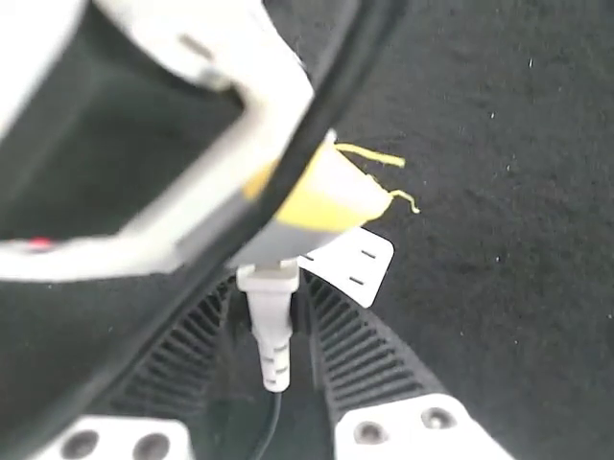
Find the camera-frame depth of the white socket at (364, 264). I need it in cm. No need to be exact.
19 cm.
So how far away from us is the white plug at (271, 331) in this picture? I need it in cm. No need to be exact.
12 cm.
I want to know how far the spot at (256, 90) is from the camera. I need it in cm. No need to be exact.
6 cm.
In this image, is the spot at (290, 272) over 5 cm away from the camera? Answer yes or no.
Yes.
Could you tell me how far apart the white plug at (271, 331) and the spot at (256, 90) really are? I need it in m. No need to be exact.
0.08 m.
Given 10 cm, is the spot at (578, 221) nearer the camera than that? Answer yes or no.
No.
